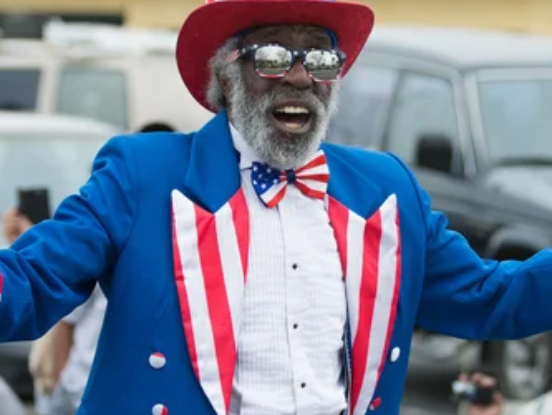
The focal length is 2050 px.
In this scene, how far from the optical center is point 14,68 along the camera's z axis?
52.0 ft

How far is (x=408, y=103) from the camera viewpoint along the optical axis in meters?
11.5

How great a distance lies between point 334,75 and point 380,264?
40cm

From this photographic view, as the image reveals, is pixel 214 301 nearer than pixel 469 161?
Yes

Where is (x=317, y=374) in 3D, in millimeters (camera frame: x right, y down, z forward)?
(83, 332, 4092)

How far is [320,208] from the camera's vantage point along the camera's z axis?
4218 mm

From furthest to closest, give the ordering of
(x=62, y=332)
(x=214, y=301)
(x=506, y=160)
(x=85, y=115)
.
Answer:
1. (x=85, y=115)
2. (x=506, y=160)
3. (x=62, y=332)
4. (x=214, y=301)

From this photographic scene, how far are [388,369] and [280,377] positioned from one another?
0.29 meters

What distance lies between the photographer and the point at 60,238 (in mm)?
3918

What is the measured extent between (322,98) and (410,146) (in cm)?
716

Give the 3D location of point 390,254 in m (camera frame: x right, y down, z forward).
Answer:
(0.24, 0.10, 4.24)

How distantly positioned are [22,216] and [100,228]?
121 inches

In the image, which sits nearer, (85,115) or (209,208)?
(209,208)

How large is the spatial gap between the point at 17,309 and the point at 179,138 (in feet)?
2.10

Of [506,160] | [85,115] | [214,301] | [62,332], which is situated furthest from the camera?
[85,115]

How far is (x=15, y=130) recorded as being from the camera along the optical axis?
430 inches

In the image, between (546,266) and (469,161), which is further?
(469,161)

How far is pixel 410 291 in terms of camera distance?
4288mm

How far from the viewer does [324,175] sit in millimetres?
4217

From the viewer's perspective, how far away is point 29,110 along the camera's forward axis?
50.8ft

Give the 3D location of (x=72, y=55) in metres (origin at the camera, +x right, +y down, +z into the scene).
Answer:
(-1.48, -1.10, 14.86)

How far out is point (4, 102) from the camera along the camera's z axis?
623 inches

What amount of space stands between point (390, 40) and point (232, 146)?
7.86 meters
